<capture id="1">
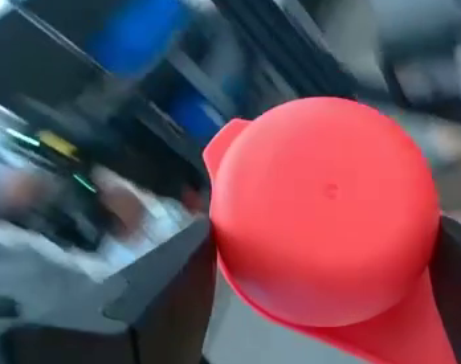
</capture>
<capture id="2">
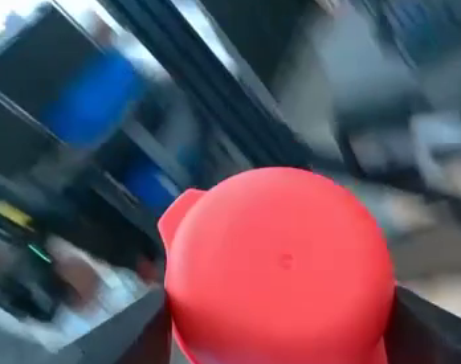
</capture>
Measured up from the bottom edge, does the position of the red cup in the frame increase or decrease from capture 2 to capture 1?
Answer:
Increase.
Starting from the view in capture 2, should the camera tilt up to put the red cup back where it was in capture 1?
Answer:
No.
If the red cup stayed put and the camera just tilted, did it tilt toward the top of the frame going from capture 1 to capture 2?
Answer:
Yes.
